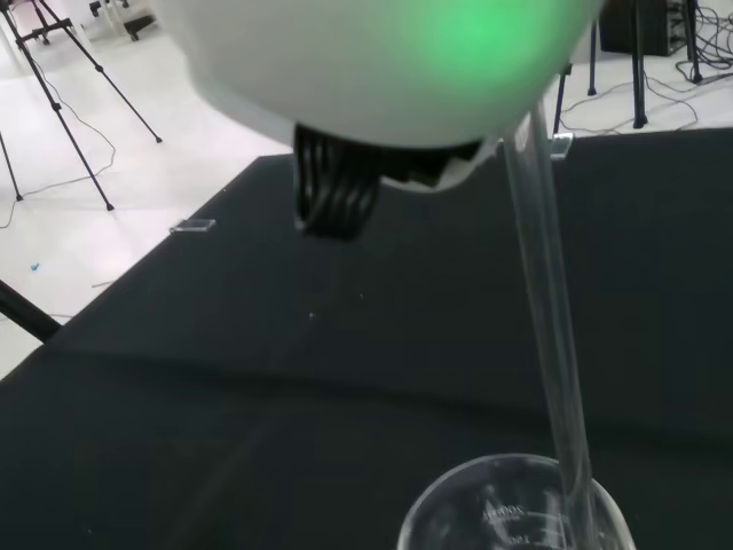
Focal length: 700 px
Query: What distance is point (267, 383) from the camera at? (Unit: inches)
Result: 18.0 inches from the camera.
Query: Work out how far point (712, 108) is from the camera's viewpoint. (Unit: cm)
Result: Approximately 224.1 centimetres.
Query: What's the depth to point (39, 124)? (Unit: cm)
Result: The depth is 418.1 centimetres.
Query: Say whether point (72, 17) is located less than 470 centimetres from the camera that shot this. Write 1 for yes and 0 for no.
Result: 0
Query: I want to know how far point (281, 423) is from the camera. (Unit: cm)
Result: Estimated at 42.2 centimetres.
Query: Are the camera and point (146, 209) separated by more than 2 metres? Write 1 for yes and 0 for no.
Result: 1
